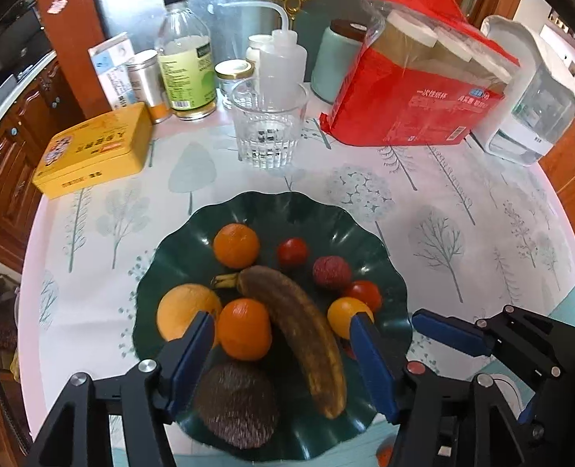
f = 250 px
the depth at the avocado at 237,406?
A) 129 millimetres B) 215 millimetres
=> A) 129 millimetres
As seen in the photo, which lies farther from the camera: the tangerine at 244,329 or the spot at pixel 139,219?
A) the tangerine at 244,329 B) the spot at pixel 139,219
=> B) the spot at pixel 139,219
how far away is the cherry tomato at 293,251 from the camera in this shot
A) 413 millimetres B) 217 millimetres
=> B) 217 millimetres
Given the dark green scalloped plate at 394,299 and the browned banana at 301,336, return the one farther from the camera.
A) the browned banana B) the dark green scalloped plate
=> B) the dark green scalloped plate
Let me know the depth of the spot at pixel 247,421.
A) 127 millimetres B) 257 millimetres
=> A) 127 millimetres
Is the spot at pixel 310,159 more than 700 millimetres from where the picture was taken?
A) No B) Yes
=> A) No
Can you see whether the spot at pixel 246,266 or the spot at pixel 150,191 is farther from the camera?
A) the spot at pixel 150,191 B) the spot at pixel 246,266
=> A) the spot at pixel 150,191
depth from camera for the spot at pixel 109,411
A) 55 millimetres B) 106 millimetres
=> A) 55 millimetres
